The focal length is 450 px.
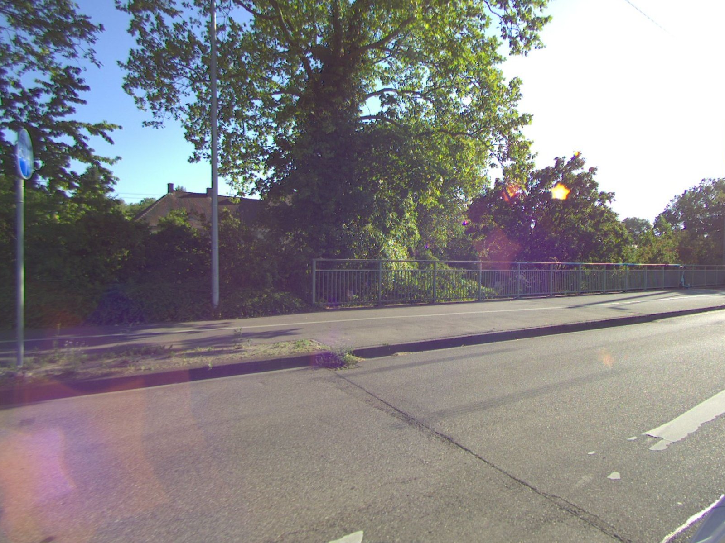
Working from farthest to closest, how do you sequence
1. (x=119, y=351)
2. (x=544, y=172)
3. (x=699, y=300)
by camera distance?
1. (x=544, y=172)
2. (x=699, y=300)
3. (x=119, y=351)

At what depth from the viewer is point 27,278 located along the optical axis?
983 cm

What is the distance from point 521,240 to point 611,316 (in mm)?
17913

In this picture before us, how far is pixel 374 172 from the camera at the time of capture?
15.9 meters

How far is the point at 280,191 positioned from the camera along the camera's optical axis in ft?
45.5

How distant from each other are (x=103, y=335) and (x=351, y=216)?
8.65m

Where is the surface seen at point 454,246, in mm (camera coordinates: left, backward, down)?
(-8957, -43040, -2282)

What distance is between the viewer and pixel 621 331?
10.1m

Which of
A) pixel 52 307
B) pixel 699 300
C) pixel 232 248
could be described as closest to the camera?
pixel 52 307

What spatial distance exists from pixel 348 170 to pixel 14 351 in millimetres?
8297

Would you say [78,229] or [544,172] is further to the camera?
[544,172]

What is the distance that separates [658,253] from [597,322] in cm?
1755

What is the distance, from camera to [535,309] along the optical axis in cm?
1246

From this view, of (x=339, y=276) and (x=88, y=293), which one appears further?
(x=339, y=276)

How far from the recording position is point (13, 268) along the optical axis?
10.4 meters

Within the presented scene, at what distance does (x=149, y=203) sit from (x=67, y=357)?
5593 centimetres

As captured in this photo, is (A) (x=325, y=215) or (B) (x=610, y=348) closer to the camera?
(B) (x=610, y=348)

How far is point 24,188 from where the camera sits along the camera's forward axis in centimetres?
1179

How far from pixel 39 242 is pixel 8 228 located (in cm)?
286

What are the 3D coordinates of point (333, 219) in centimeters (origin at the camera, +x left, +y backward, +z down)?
(81, -1269, -141)

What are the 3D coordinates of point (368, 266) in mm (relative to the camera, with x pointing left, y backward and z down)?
(-212, -14374, -144)

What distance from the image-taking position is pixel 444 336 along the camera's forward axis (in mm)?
8454

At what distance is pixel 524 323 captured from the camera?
32.6ft
